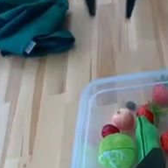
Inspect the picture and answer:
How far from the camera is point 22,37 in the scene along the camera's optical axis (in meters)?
0.611

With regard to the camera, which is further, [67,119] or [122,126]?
[67,119]

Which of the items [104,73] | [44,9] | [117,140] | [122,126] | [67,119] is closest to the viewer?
[117,140]

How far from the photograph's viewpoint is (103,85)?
0.475 metres

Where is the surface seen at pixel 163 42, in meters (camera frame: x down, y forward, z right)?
(-0.080, 0.531, 0.152)

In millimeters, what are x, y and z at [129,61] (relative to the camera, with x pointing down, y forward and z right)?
(-41, 527, 84)

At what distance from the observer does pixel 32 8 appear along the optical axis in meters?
0.632

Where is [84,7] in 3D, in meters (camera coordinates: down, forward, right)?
(-0.178, 0.701, 0.005)

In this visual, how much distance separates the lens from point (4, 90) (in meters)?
0.581

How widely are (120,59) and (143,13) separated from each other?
0.474ft

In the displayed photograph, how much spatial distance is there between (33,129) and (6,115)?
0.235 feet

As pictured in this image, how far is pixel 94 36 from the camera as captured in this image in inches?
24.14

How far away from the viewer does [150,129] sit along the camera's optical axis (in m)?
0.379

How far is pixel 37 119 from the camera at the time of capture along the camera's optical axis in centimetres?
50.2

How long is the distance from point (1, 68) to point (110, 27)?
9.44 inches

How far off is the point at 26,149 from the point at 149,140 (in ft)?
0.662

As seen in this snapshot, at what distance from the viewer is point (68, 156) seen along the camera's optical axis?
42.8cm

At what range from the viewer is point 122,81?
1.531 ft

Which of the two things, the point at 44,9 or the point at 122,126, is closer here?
the point at 122,126

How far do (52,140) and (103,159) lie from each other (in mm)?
121

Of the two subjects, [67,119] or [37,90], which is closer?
[67,119]

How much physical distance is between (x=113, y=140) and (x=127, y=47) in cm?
23.7

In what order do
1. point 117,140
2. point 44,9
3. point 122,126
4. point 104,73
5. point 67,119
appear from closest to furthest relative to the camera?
point 117,140 → point 122,126 → point 67,119 → point 104,73 → point 44,9
